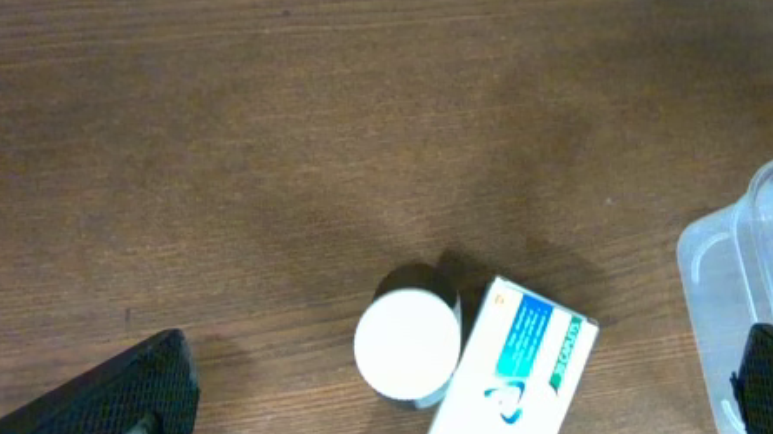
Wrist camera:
1. Tell me whether the white cap at <407, 332> has to head closer to the camera or farther from the camera to reach the white box at <515, 381>.
Farther
2. Is the measured width of the white cap at <407, 332> below 0.017 metres?
No
